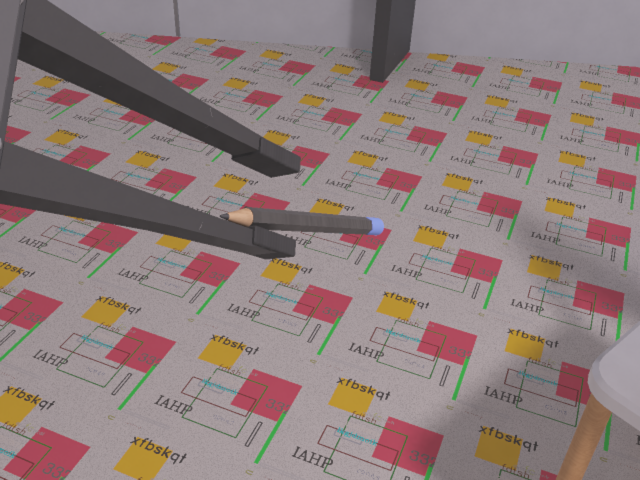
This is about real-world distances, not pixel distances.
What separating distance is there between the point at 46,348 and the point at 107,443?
0.280 metres

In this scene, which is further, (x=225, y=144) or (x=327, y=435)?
(x=327, y=435)

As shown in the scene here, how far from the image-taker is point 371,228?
28.1 centimetres

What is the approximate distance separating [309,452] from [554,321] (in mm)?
631

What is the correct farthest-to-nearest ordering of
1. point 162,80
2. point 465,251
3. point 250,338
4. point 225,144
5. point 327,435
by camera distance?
point 465,251, point 250,338, point 327,435, point 225,144, point 162,80

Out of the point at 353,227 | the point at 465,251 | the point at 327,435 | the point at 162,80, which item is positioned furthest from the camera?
the point at 465,251

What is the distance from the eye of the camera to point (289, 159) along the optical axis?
0.234 m

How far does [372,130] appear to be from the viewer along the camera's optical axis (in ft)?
7.148

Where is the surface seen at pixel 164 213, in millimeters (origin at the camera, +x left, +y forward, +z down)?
(41, 188, -7)

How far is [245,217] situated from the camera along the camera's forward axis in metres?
0.220

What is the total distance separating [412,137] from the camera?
215.4 centimetres

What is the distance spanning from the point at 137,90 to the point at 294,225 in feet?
0.248

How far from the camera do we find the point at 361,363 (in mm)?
1408

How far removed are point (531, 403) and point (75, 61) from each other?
131.0 cm

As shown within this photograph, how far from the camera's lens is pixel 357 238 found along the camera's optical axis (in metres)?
1.736

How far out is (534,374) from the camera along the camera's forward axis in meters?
1.404

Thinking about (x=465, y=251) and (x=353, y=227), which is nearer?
(x=353, y=227)

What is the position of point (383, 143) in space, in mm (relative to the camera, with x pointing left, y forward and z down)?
(-190, 2117, -289)

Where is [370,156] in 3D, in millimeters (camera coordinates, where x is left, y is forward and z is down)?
(-146, 2053, -242)

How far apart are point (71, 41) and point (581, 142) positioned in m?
2.197

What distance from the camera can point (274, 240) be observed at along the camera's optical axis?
224 millimetres

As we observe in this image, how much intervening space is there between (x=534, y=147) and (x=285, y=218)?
203.0cm

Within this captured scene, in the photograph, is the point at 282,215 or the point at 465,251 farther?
the point at 465,251
